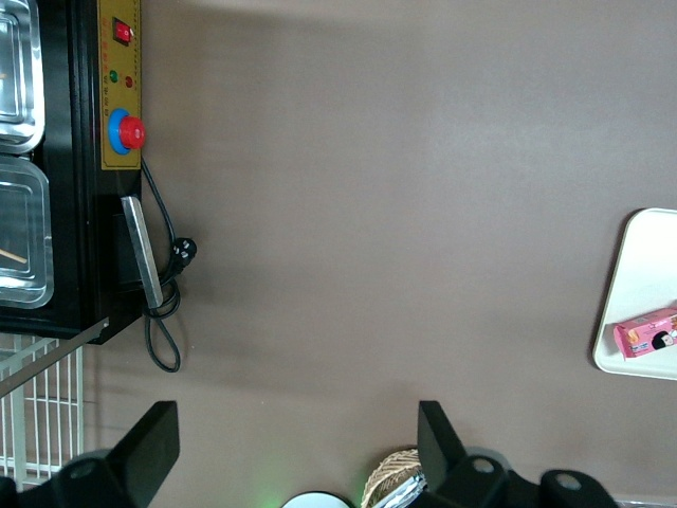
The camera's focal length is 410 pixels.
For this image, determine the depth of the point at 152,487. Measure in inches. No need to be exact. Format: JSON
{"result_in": 5}

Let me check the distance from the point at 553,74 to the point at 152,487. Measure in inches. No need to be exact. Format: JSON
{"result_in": 25}

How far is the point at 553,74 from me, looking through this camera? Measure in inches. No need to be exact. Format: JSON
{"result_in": 21}

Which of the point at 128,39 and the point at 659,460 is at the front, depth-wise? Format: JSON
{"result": "point at 128,39"}

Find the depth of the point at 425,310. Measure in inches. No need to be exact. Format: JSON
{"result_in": 25}

